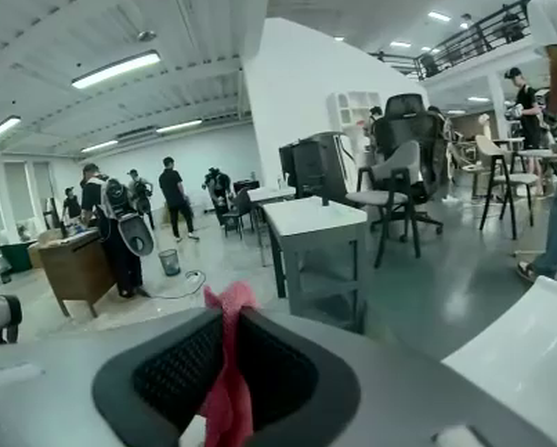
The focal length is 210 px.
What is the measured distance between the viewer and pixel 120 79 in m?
2.155

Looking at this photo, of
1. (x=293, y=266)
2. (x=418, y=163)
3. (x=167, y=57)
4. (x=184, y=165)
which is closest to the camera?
(x=293, y=266)

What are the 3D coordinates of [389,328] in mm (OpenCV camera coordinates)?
(517, 478, 896)

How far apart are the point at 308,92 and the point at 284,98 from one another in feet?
1.706

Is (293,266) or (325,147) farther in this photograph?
(325,147)

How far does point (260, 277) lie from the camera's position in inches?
81.16

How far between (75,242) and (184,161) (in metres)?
3.654

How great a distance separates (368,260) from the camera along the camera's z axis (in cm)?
149.0

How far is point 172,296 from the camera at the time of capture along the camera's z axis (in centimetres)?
178.7

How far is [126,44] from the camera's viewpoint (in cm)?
150.2

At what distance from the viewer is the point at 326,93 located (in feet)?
10.881

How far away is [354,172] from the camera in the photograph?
8.450ft

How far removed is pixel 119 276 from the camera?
166.1cm

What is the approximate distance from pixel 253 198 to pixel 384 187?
3.998ft

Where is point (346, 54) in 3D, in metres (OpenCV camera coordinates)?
(1.432, -3.125, 3.277)

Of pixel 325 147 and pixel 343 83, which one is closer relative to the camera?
pixel 325 147

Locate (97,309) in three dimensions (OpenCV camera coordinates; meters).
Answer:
(-1.738, 0.912, 1.527)

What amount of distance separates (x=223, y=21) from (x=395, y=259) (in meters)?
2.938

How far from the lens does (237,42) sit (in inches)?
88.08

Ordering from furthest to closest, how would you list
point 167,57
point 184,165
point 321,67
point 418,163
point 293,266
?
point 184,165 > point 321,67 > point 167,57 > point 418,163 > point 293,266

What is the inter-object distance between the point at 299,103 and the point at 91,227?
3453 millimetres

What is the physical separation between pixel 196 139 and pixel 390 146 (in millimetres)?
4281
